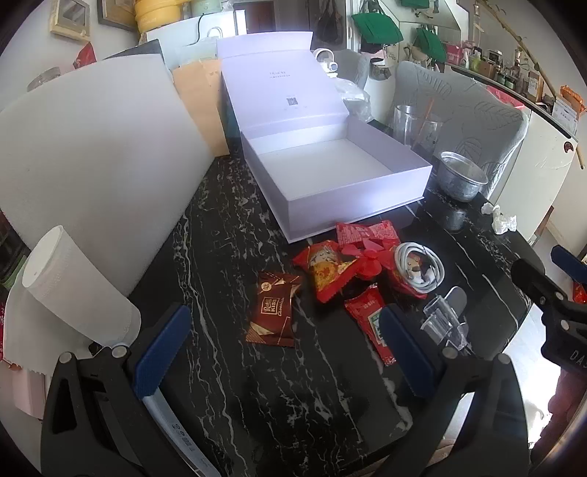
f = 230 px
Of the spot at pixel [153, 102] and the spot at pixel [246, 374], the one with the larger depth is the spot at pixel [153, 102].
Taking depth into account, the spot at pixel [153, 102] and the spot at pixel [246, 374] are 356 millimeters apart.
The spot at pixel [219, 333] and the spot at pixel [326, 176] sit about 268 millimeters from each other.
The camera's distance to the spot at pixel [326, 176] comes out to 339 millimeters.
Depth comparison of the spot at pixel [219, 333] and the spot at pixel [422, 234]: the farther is the spot at pixel [422, 234].
